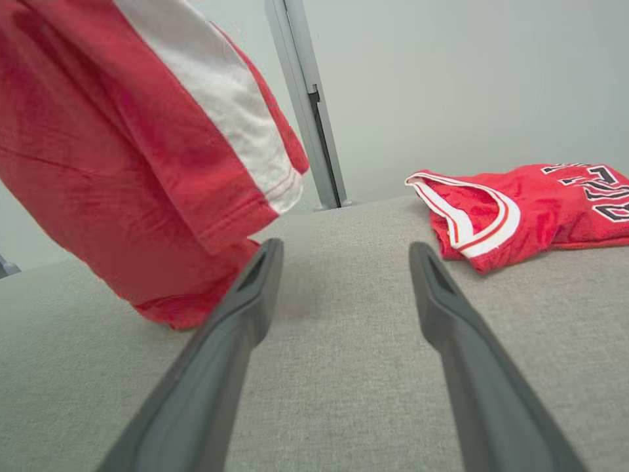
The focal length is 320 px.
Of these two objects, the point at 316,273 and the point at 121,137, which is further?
the point at 316,273

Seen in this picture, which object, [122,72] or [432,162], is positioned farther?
[432,162]

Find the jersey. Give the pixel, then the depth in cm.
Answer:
(542, 209), 26.0 cm

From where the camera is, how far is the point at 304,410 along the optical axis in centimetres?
20.2

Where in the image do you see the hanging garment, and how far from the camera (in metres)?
(128, 158), 0.202 metres

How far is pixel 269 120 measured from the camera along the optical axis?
20.0cm

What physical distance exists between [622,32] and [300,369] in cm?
76.7

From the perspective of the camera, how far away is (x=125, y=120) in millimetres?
187

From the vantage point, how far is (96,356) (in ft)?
0.982

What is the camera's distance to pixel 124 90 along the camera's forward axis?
17.8cm

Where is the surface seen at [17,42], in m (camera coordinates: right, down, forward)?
(-0.154, -0.101, 0.172)

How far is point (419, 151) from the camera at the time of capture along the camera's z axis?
664 millimetres

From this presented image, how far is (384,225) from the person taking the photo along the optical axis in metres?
0.370

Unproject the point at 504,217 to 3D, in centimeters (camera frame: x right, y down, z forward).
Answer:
(16.6, -1.7, 26.3)

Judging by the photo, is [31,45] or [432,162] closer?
[31,45]

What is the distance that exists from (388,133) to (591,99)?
15.81 inches

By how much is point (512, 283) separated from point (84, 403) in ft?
1.129

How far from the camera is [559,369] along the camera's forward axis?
17.6cm

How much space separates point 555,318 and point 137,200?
0.291 meters
